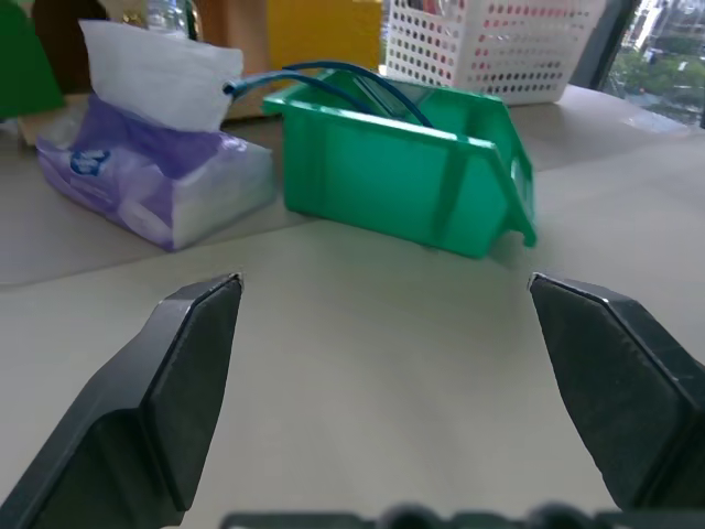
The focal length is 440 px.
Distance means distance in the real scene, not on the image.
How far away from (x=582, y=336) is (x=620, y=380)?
0.013 m

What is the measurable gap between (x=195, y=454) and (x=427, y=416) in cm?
13.2

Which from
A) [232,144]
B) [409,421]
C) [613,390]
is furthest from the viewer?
[232,144]

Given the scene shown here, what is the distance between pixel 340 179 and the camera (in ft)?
0.915

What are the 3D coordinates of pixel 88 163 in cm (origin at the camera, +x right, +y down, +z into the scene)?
(-16.3, -6.3, 26.5)

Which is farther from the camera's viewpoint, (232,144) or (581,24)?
(581,24)

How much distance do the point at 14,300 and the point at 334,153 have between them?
0.189 meters

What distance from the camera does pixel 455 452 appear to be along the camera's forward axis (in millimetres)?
172

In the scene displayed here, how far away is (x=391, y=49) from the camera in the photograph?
23.46 inches

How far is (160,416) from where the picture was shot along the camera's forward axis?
0.202 feet

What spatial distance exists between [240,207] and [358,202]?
78mm

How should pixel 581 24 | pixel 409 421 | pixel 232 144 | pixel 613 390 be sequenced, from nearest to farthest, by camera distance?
pixel 613 390
pixel 409 421
pixel 232 144
pixel 581 24

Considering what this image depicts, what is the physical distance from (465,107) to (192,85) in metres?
0.189

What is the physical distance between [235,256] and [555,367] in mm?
207

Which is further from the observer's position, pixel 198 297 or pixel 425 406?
pixel 425 406

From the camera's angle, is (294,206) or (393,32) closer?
(294,206)

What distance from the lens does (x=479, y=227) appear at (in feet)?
0.874

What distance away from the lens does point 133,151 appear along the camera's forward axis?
0.854 feet

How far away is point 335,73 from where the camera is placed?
1.077 ft

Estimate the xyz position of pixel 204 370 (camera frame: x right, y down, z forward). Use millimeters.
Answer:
(-26, 19, 77)

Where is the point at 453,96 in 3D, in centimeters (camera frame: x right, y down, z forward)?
(7.5, -12.6, 31.9)

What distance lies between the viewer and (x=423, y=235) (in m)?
0.286

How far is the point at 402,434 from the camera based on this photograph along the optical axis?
0.177m
